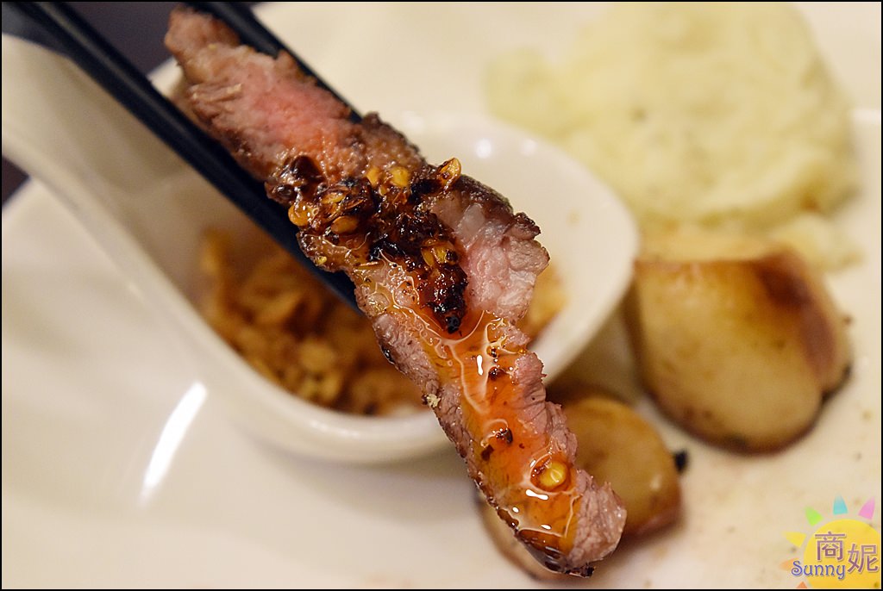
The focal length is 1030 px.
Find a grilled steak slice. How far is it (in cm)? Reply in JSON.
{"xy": [413, 278], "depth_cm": 11.4}
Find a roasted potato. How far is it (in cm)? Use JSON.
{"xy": [734, 337], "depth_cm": 18.1}
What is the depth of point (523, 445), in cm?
10.8
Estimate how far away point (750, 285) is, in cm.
17.9
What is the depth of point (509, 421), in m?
0.109
